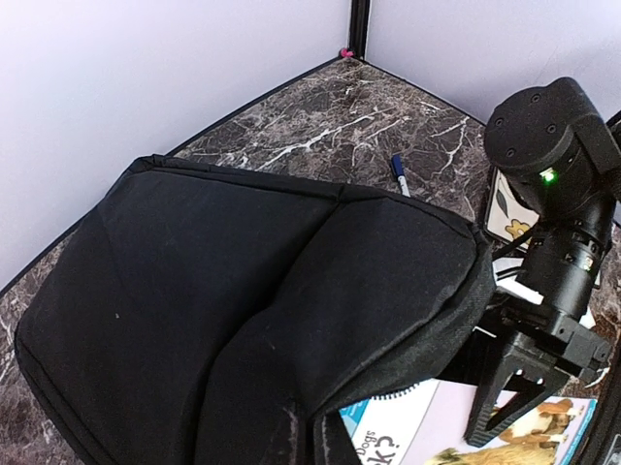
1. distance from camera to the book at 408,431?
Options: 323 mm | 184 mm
184 mm
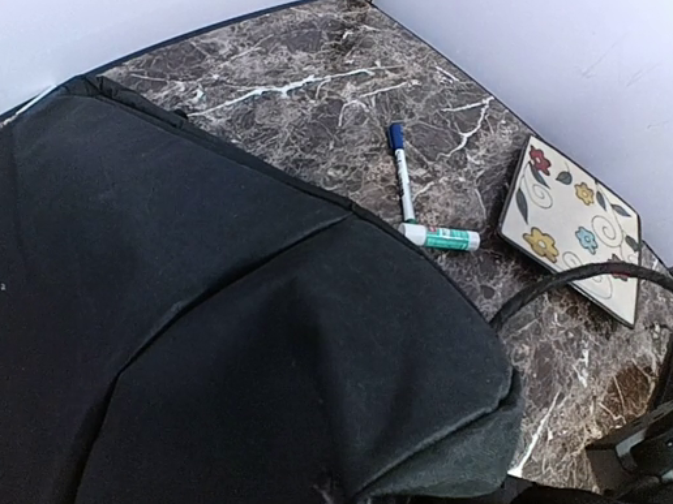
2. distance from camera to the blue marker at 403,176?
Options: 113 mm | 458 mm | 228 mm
458 mm
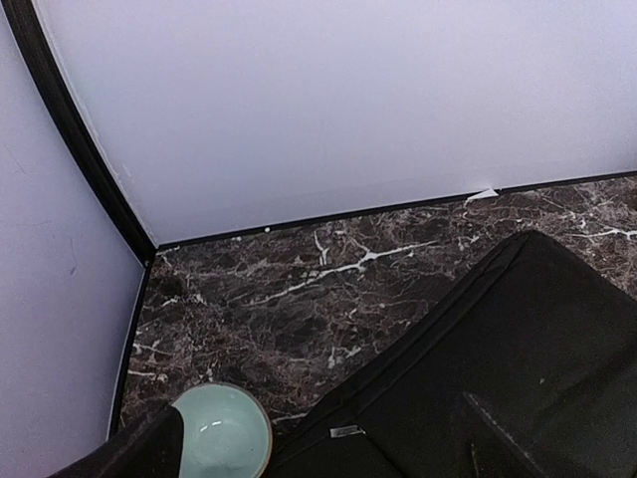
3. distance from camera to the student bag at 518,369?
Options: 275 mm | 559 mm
275 mm
